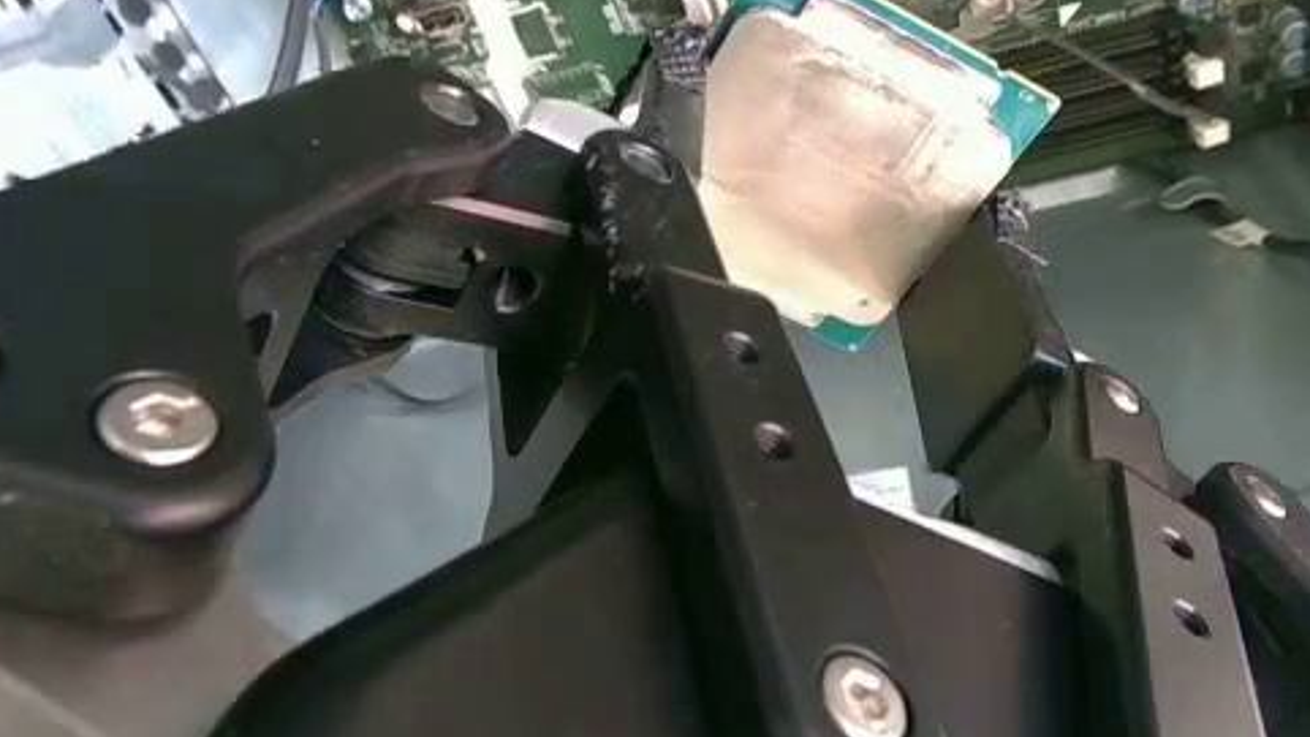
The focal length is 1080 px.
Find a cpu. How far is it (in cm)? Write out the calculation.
Position in the image: (843, 148)
Endpoints: (705, 82), (958, 227)
Size in pixels = √((958 − 705)² + (227 − 82)²) = 292 px
Actual size ≈ 4.1 cm
Distance = focal length × actual size / size in pixels = 1080 × 4.1 / 292 = 15.2 cm
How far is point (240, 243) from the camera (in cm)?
7.5
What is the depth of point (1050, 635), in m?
0.085
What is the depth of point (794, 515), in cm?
7.3
